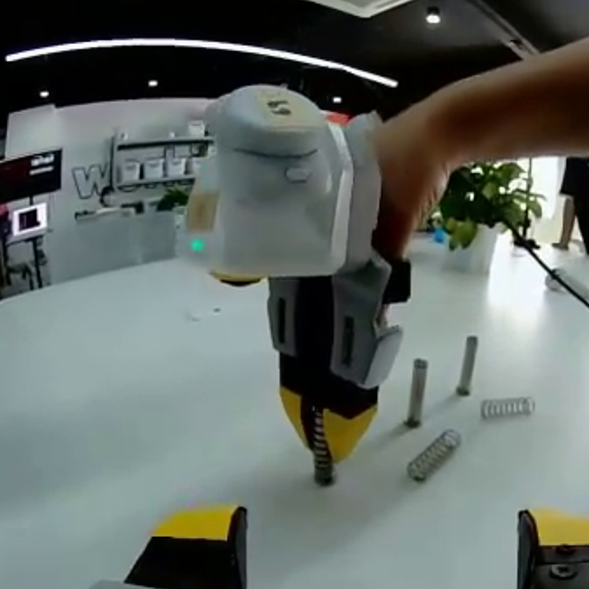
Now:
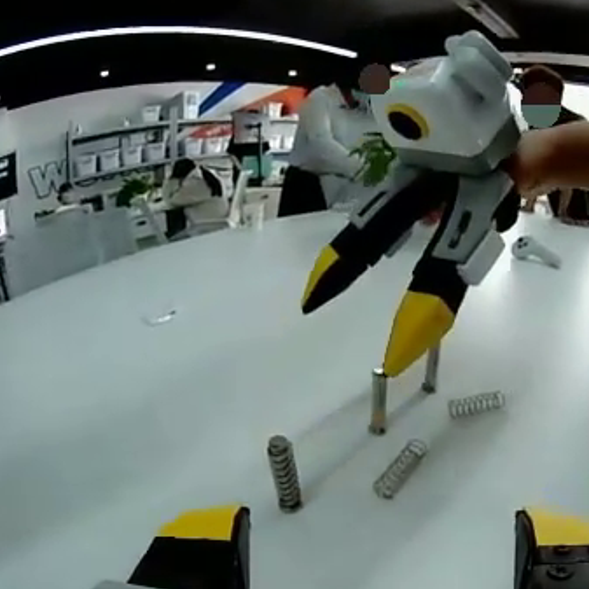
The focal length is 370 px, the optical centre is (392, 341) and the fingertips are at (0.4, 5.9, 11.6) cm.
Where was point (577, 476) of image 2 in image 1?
out of view
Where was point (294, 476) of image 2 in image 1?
[328, 453]
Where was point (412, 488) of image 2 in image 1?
[442, 477]
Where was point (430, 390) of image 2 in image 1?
[464, 393]
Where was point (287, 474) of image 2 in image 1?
[324, 449]
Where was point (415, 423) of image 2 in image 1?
[448, 420]
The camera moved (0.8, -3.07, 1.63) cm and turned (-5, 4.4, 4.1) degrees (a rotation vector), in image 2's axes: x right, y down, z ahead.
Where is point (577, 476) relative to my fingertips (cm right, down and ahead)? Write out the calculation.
In image 1: out of view, so can't triangulate
Depth ≈ 24.7 cm
Right of the camera ≈ 14.4 cm
Down from the camera ≈ 10.4 cm
From the fingertips = (right, down, depth) − fingertips = (14.4, 10.4, 24.7) − (0.4, 5.9, 11.6) = (14.0, 4.5, 13.1) cm
Between the fingers? no
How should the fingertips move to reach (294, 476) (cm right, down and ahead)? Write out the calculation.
In image 1: (328, 453)
Lens distortion: too large to triangulate
Depth ≈ 21.4 cm
Right of the camera ≈ -6.1 cm
Down from the camera ≈ 8.4 cm
From the fingertips = (right, down, depth) − fingertips = (-6.1, 8.4, 21.4) − (0.4, 5.9, 11.6) = (-6.5, 2.5, 9.8) cm
Between the fingers? no
